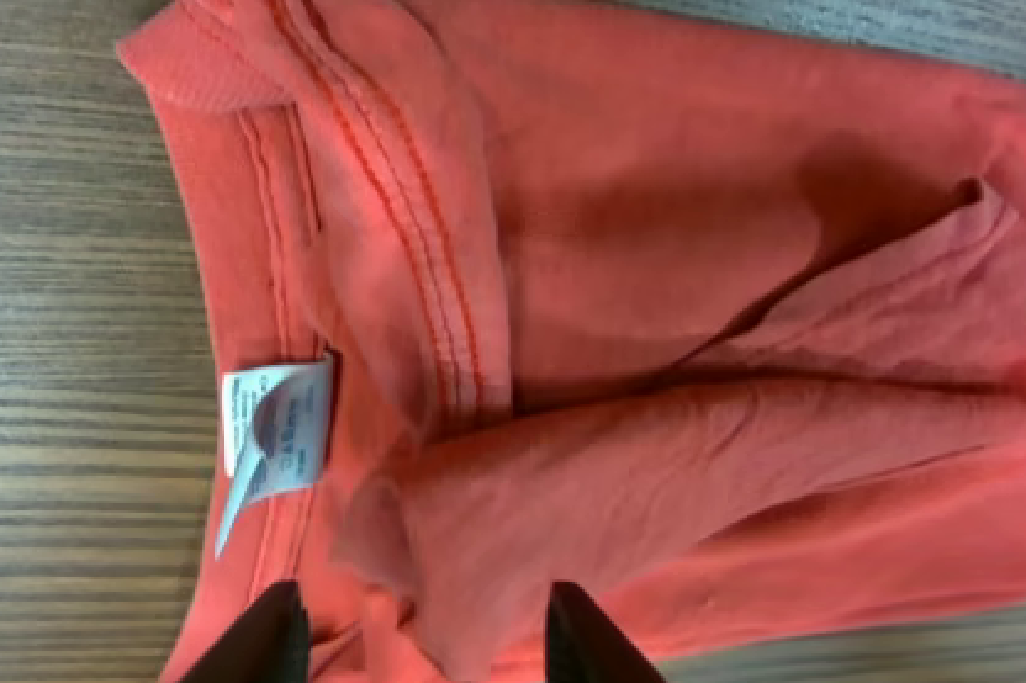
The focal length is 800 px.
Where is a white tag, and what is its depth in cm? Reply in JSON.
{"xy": [274, 400], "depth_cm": 17.2}
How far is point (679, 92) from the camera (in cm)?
16.7
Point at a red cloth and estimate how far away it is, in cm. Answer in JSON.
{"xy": [758, 294], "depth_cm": 19.3}
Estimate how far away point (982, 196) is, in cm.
19.6
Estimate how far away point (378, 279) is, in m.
0.157
